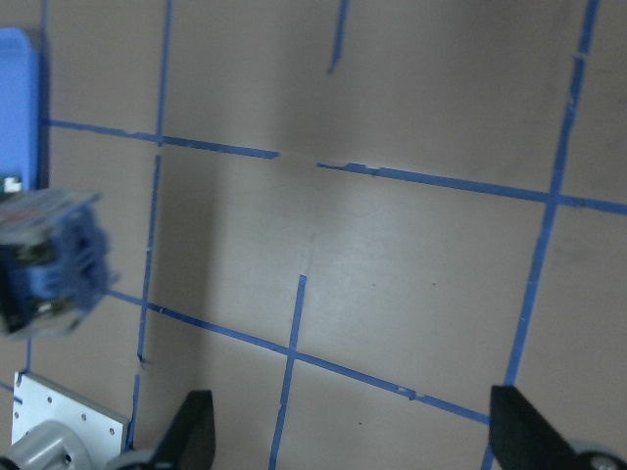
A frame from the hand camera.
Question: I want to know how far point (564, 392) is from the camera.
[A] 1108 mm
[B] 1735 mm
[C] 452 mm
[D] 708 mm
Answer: C

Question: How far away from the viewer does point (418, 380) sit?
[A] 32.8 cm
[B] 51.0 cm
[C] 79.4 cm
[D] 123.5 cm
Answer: B

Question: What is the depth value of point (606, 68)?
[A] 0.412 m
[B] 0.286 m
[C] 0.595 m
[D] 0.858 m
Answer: A

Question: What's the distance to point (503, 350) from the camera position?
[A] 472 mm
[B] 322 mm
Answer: A

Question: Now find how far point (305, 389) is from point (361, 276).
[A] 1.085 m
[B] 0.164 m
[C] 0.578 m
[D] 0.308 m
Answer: B

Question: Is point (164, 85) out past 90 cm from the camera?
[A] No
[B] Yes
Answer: A

